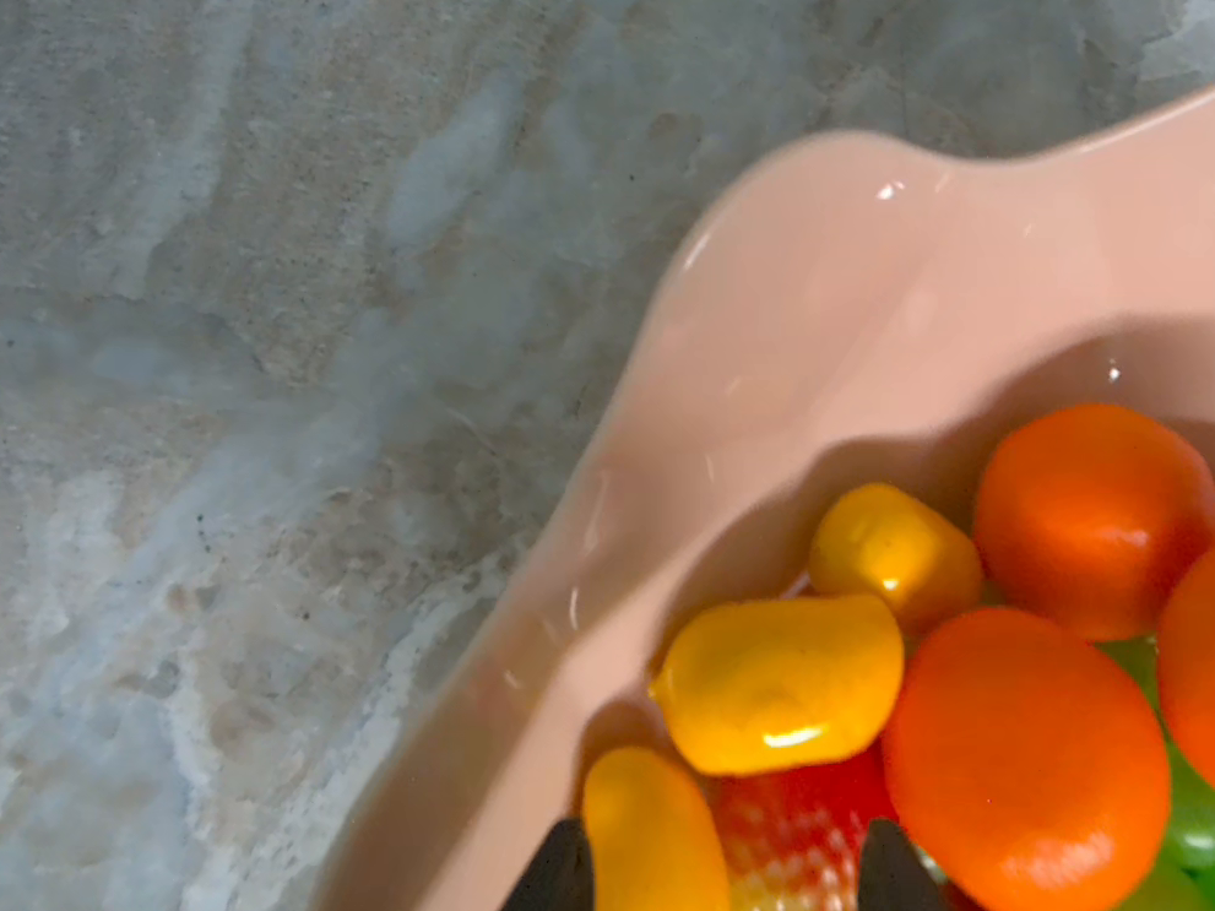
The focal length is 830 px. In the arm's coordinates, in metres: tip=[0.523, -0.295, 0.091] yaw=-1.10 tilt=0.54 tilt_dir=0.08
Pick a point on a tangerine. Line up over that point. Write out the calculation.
Tangerine: pixel (1024, 750)
Where the gripper would land: (678, 739)
Offset right in the image ≈ 0.050 m
Offset up in the image ≈ -0.001 m
Image right, in the arm's axes = (cos(yaw), sin(yaw)) = (cos(-1.10), sin(-1.10)) = (0.454, -0.891)
Image up, in the arm's axes = (-sin(yaw), cos(yaw)) = (0.891, 0.454)
Move = offset right × image right + offset up × image up = 0.050 × (0.454, -0.891) + (-0.001) × (0.891, 0.454) = (0.022, -0.045) m
New position = tip + move = (0.523, -0.295) + (0.022, -0.045) = (0.545, -0.340) m
Distance to move = √(0.022² + (-0.045)²) = 0.050 m
Lined up before moving (within 0.02 m)? 0.050 ≥ 0.02, so no
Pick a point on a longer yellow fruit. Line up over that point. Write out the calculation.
Longer yellow fruit: pixel (779, 679)
Where the gripper would land: (678, 739)
Offset right in the image ≈ 0.015 m
Offset up in the image ≈ 0.008 m
Image right, in the arm's axes = (cos(yaw), sin(yaw)) = (cos(-1.10), sin(-1.10)) = (0.454, -0.891)
Image up, in the arm's axes = (-sin(yaw), cos(yaw)) = (0.891, 0.454)
Move = offset right × image right + offset up × image up = 0.015 × (0.454, -0.891) + 0.008 × (0.891, 0.454) = (0.014, -0.010) m
New position = tip + move = (0.523, -0.295) + (0.014, -0.010) = (0.537, -0.305) m
Distance to move = √(0.014² + (-0.010)²) = 0.017 m
Lined up before moving (within 0.02 m)? 0.017 < 0.02, so yes
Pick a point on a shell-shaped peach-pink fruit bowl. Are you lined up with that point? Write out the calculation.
Shell-shaped peach-pink fruit bowl: pixel (1195, 265)
Where the gripper would land: (678, 739)
Offset right in the image ≈ 0.093 m
Offset up in the image ≈ 0.070 m
Image right, in the arm's axes = (cos(yaw), sin(yaw)) = (cos(-1.10), sin(-1.10)) = (0.454, -0.891)
Image up, in the arm's axes = (-sin(yaw), cos(yaw)) = (0.891, 0.454)
Move = offset right × image right + offset up × image up = 0.093 × (0.454, -0.891) + 0.070 × (0.891, 0.454) = (0.105, -0.051) m
New position = tip + move = (0.523, -0.295) + (0.105, -0.051) = (0.628, -0.346) m
Distance to move = √(0.105² + (-0.051)²) = 0.117 m
Lined up (within 0.02 m)? 0.117 ≥ 0.02, so no
